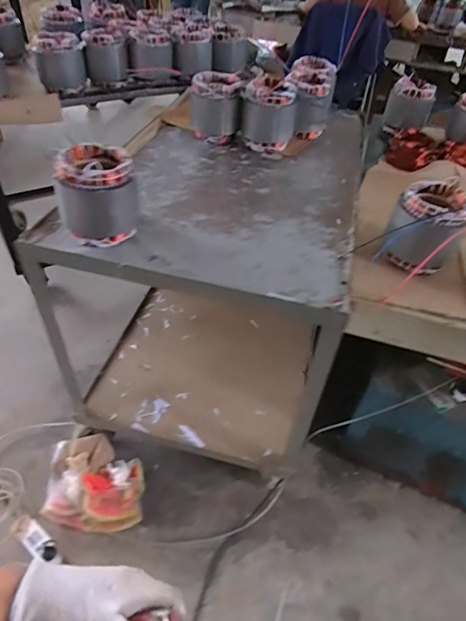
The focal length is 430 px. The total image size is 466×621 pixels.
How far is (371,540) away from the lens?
1.343m

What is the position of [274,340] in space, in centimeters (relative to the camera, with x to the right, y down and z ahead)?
(15.6, 11.1, 160.3)

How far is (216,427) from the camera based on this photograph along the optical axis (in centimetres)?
134.2

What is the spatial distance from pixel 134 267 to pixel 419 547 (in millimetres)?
1230

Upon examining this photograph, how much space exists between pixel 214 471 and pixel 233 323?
0.537 metres

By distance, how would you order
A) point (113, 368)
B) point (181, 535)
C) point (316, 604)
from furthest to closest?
point (113, 368) > point (181, 535) > point (316, 604)

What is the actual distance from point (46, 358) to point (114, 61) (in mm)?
1157

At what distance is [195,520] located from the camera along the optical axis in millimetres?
1348

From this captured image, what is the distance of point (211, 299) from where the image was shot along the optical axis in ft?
5.498

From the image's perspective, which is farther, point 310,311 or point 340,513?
point 310,311

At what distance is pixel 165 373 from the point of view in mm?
1500

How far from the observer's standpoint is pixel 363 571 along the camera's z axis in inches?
50.25

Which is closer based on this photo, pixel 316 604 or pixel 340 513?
pixel 316 604

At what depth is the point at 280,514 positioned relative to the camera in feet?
4.485

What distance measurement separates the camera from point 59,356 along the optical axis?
1.202 m

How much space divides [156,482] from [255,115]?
1216 mm

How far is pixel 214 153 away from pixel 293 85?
32.0 cm

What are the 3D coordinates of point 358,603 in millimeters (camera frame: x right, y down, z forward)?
(353, 823, 1211)

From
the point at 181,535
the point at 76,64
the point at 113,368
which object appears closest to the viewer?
the point at 181,535

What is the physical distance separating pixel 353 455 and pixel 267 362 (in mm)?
445

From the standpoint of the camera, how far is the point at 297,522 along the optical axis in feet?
4.458

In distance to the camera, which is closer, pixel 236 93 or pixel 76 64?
pixel 236 93

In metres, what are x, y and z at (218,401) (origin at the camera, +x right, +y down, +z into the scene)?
(-0.049, 0.300, 1.427)
